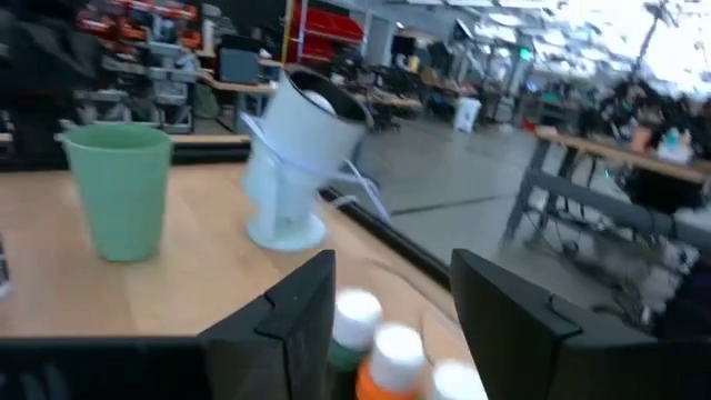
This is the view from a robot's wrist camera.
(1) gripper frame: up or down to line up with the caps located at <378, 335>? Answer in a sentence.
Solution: In the gripper frame, pointing straight at the caps located at <378, 335> requires the gripper to move down.
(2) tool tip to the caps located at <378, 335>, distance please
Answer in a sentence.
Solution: The fingertips are 0.094 m from the caps located at <378, 335>.
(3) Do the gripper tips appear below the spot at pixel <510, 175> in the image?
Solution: Yes.
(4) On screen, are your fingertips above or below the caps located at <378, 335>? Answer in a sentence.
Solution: In the image, the fingertips are above the caps located at <378, 335>.
